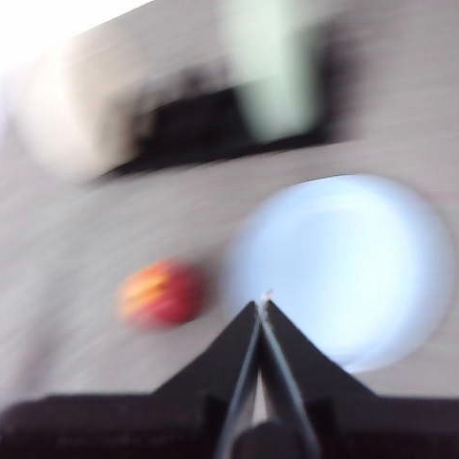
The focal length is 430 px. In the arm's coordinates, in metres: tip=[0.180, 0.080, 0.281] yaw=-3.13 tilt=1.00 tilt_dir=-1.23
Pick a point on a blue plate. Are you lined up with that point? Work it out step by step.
Blue plate: pixel (341, 267)
Going straight down, the gripper lands at: (414, 426)
Gap right in the picture ≈ -0.042 m
Gap up in the picture ≈ 0.147 m
Picture right, in the arm's axes = (cos(yaw), sin(yaw)) = (cos(-3.13), sin(-3.13)) = (-1.000, -0.012)
Picture up, in the arm's axes = (-sin(yaw), cos(yaw)) = (0.012, -1.000)
Move = gap right × picture right + gap up × picture up = -0.042 × (-1.000, -0.012) + 0.147 × (0.012, -1.000) = (0.044, -0.146) m
Goal = tip + move = (0.180, 0.080) + (0.044, -0.146) = (0.224, -0.066) m
Length of the move = √(0.044² + (-0.146)²) = 0.152 m
Lined up (within 0.02 m)? 0.152 ≥ 0.02, so no
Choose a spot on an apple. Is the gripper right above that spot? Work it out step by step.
Apple: pixel (163, 295)
Going straight down, the gripper lands at: (414, 426)
Gap right in the picture ≈ -0.222 m
Gap up in the picture ≈ 0.129 m
Picture right, in the arm's axes = (cos(yaw), sin(yaw)) = (cos(-3.13), sin(-3.13)) = (-1.000, -0.012)
Picture up, in the arm's axes = (-sin(yaw), cos(yaw)) = (0.012, -1.000)
Move = gap right × picture right + gap up × picture up = -0.222 × (-1.000, -0.012) + 0.129 × (0.012, -1.000) = (0.224, -0.126) m
Goal = tip + move = (0.180, 0.080) + (0.224, -0.126) = (0.404, -0.046) m
Length of the move = √(0.224² + (-0.126)²) = 0.257 m
Lined up (within 0.02 m)? 0.257 ≥ 0.02, so no
